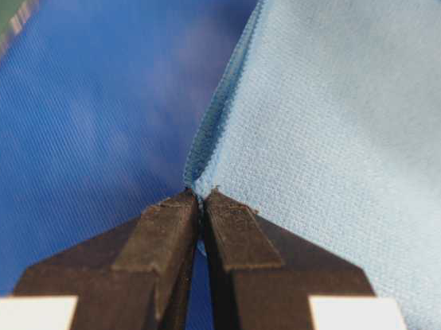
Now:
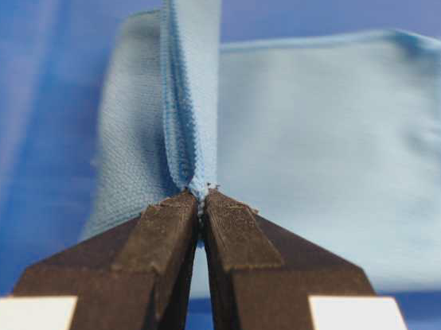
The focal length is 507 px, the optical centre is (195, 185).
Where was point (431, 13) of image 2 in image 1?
out of view
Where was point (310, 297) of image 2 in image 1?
on the gripper
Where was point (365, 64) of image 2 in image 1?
out of view
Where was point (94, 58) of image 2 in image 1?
out of view
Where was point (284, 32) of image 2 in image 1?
out of view
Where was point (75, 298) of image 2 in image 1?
on the gripper
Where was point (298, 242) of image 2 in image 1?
on the gripper
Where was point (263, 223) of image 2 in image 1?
on the gripper
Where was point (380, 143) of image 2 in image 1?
out of view
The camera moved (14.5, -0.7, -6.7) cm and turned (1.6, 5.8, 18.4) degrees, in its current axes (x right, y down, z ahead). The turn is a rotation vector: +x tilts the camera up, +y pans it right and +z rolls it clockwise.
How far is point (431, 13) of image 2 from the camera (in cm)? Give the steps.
In image 1: out of view, so can't triangulate
Depth by eye ≈ 27.9 cm
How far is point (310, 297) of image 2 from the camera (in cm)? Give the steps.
In image 1: it moves with the camera, so can't triangulate
Depth by eye ≈ 8.8 cm
